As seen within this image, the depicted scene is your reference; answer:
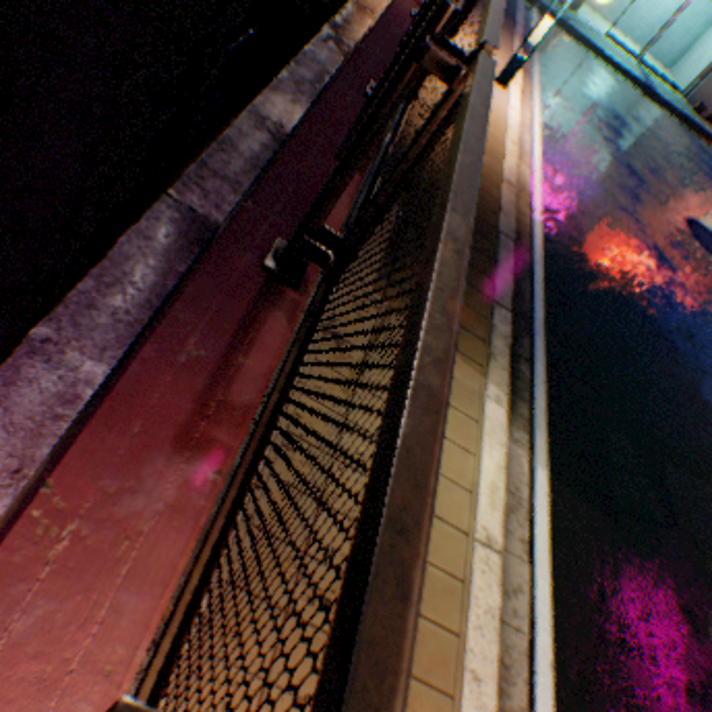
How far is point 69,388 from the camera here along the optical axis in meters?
3.02

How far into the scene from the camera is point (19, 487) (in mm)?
2606

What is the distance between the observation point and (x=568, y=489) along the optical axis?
5398 mm

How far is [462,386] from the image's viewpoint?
16.9 ft

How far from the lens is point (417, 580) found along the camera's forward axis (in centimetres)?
74

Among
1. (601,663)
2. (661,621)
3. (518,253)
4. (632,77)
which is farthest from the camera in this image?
(632,77)

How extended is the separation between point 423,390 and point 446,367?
9 centimetres

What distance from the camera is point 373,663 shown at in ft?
2.13

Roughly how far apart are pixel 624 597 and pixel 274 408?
12.4ft

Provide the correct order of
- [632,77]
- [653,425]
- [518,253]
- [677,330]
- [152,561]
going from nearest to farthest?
1. [152,561]
2. [653,425]
3. [518,253]
4. [677,330]
5. [632,77]

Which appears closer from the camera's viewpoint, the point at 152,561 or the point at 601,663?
the point at 152,561

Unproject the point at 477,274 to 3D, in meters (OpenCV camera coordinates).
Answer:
(1.15, -0.77, 6.45)

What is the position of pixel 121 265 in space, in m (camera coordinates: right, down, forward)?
(-1.32, -0.49, 3.68)

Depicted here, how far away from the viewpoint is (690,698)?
15.1ft

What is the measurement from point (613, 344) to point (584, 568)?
3.45 meters

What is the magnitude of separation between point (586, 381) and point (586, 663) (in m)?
3.10

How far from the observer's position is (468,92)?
208 cm

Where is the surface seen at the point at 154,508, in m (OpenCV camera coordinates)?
(-0.63, 0.48, 2.01)

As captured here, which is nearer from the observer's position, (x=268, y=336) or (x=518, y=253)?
(x=268, y=336)

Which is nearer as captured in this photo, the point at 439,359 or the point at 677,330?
the point at 439,359

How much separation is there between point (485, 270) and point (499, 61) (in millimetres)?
7096

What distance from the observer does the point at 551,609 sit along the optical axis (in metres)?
4.43

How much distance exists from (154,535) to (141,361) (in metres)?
0.67
